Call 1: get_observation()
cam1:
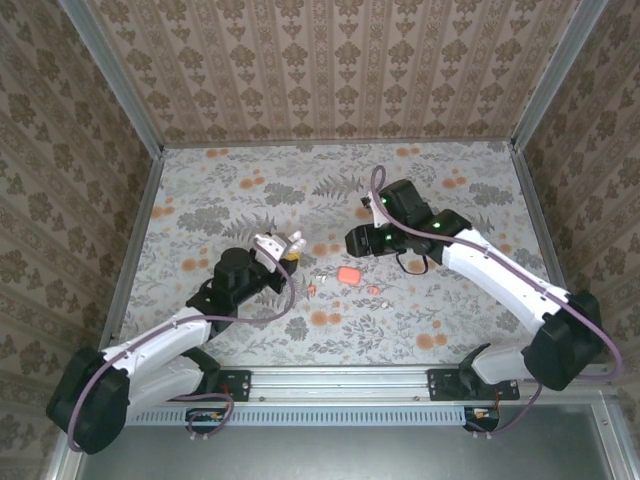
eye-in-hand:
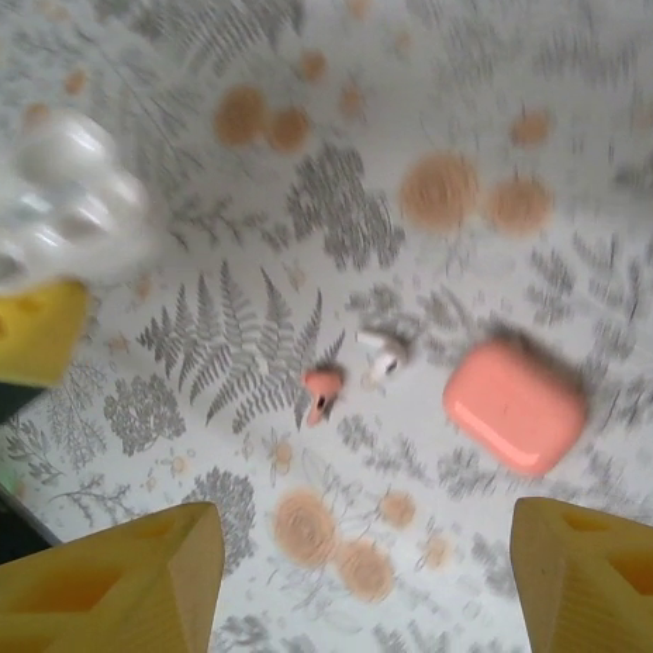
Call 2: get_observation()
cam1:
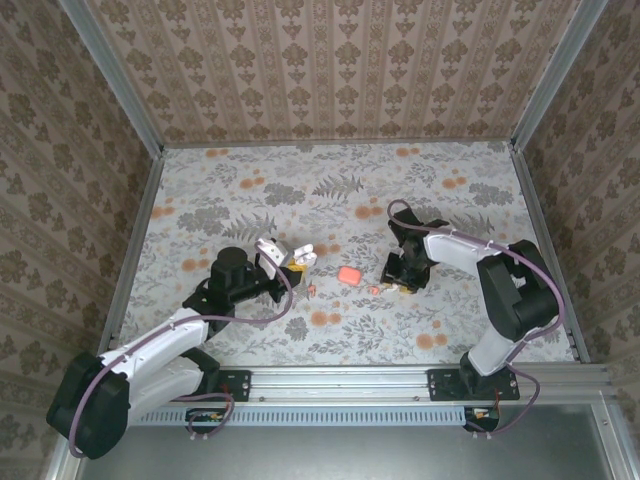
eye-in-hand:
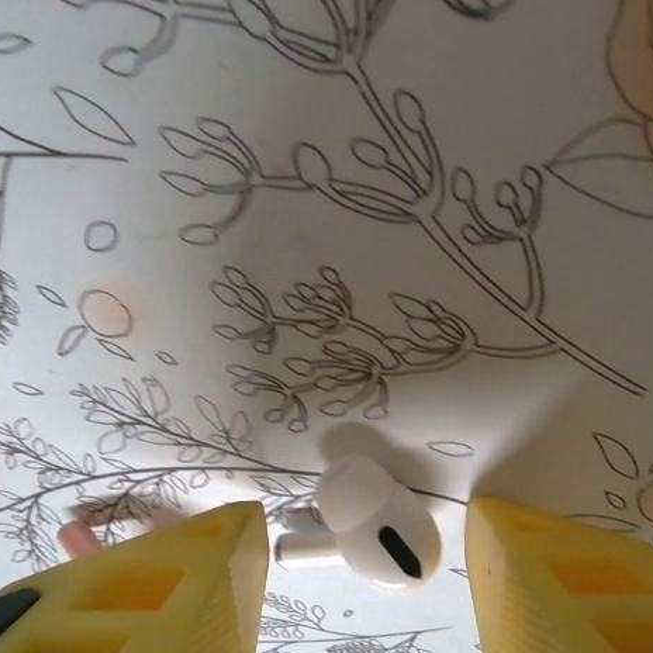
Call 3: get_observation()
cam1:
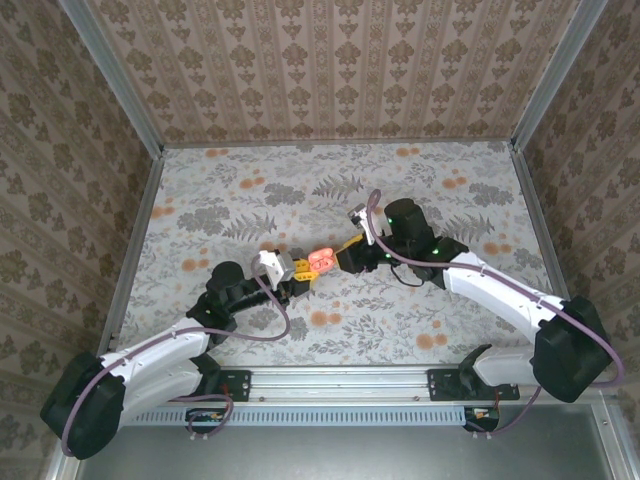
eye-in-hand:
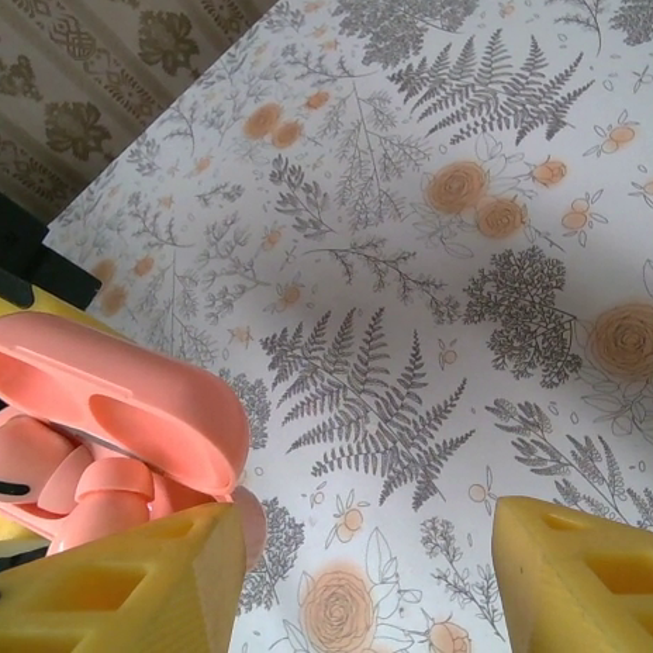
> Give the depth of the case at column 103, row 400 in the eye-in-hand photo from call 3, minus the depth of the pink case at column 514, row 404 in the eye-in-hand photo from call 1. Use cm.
-13.3 centimeters
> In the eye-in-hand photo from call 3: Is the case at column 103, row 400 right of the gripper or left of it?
left
